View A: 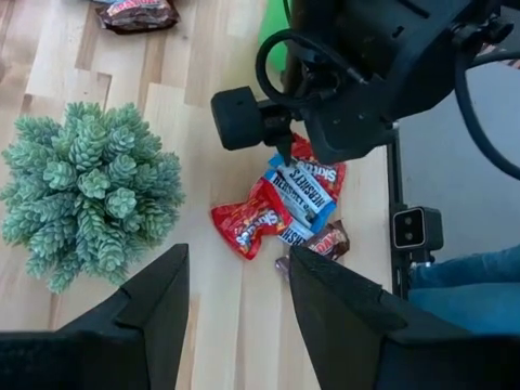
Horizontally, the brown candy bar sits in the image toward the left.
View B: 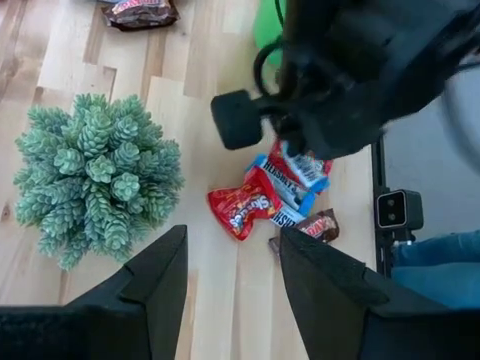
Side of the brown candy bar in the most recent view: right.
